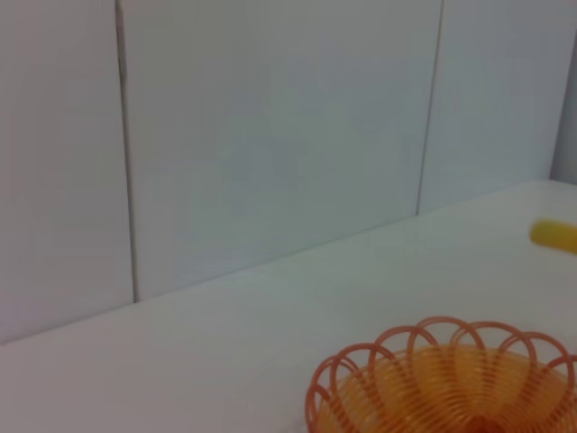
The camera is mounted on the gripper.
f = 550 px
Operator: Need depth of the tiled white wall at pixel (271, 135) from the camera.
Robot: Relative to the camera, the tiled white wall at pixel (271, 135) sits at a depth of 0.500 m.
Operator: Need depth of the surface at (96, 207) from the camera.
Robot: Relative to the camera, the surface at (96, 207) sits at a depth of 0.410 m.
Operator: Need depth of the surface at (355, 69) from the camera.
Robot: Relative to the camera, the surface at (355, 69) sits at a depth of 0.548 m.
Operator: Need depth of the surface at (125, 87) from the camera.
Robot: Relative to the camera, the surface at (125, 87) sits at a depth of 0.397 m.
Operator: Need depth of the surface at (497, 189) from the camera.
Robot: Relative to the camera, the surface at (497, 189) sits at a depth of 0.829 m.
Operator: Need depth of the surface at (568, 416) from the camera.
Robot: Relative to the camera, the surface at (568, 416) sits at a depth of 0.315 m.
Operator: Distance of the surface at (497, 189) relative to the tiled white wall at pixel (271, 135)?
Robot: The segment joining the tiled white wall at pixel (271, 135) and the surface at (497, 189) has a length of 0.468 m.
